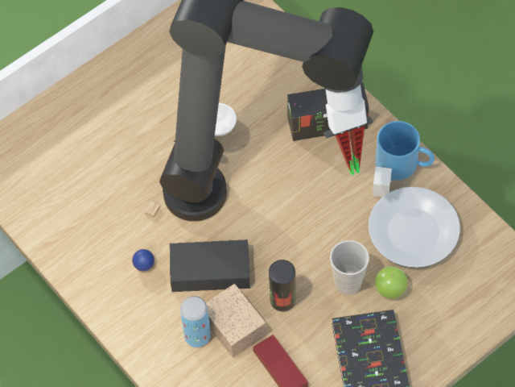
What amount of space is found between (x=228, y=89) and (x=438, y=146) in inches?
32.78

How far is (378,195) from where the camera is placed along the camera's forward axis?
3.378 m

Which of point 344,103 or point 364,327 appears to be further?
point 364,327

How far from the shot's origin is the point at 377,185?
3.341 metres

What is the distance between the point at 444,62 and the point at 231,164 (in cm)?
106.0

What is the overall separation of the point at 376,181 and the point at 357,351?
0.377 m

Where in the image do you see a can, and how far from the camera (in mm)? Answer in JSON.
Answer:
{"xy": [282, 285], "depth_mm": 3149}

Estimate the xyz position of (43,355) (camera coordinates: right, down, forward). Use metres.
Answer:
(-0.520, 0.394, 3.887)

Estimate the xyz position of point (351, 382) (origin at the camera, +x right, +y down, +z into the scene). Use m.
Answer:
(0.184, 0.371, 3.147)

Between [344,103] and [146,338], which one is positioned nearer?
[344,103]

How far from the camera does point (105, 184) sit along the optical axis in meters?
3.414

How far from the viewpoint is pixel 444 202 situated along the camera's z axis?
3346 millimetres

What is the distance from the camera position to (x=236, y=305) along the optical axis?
319.7 centimetres

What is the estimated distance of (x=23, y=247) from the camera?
10.966ft

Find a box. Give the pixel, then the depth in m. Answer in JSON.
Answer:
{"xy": [209, 265], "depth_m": 3.255}

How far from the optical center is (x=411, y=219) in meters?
3.348

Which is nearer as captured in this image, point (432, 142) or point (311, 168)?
point (311, 168)

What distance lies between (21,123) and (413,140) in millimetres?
852

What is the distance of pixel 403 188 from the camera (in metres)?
3.363
